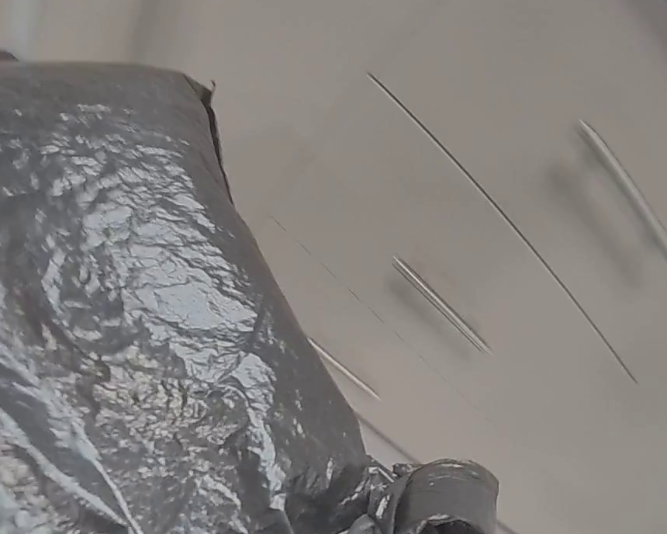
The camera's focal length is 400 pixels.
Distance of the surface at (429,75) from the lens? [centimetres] 31.6
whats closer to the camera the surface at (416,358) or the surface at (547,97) surface at (547,97)
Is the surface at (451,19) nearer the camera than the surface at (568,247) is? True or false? True
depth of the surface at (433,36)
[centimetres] 29.6
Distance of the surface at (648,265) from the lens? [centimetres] 29.9
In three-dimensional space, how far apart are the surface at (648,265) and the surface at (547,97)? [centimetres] 17.9
